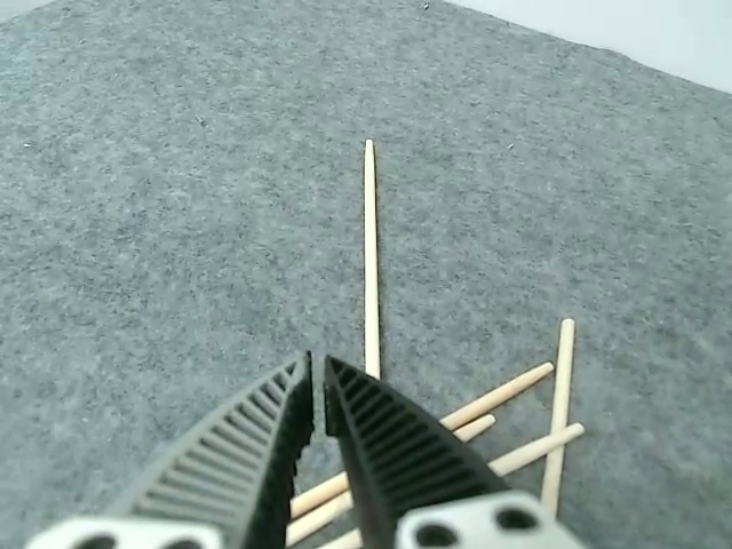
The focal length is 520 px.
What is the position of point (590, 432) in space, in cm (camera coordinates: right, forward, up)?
(9.2, 20.6, -6.4)

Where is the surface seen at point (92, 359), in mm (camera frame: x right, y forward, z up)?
(-110, 217, -37)

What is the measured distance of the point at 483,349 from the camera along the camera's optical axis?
229 mm

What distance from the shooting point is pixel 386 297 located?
0.243 m

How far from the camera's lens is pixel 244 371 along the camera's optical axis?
21.3cm

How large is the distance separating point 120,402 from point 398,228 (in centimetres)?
15.1

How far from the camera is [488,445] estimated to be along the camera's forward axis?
7.81 inches

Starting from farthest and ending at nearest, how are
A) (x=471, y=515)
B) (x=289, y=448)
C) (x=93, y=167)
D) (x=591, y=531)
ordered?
(x=93, y=167) > (x=591, y=531) > (x=289, y=448) > (x=471, y=515)

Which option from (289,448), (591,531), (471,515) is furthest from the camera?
(591,531)

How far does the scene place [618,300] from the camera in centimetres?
25.1

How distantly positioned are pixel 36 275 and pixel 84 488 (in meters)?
0.109

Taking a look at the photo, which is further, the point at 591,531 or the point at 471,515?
the point at 591,531

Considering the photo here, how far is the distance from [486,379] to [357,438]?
13.4 cm

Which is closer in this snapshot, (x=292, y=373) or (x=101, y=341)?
(x=292, y=373)

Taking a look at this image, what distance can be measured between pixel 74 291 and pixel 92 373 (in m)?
0.046

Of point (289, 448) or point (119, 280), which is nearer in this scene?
point (289, 448)

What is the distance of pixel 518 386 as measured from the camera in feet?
0.697

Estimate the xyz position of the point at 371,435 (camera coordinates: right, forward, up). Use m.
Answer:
(0.003, 0.099, -0.031)

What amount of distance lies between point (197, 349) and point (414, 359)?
0.092m

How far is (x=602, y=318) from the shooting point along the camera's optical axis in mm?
243

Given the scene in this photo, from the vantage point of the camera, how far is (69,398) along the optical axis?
0.206 m

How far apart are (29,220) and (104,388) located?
11.0 cm

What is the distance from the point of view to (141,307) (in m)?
0.233
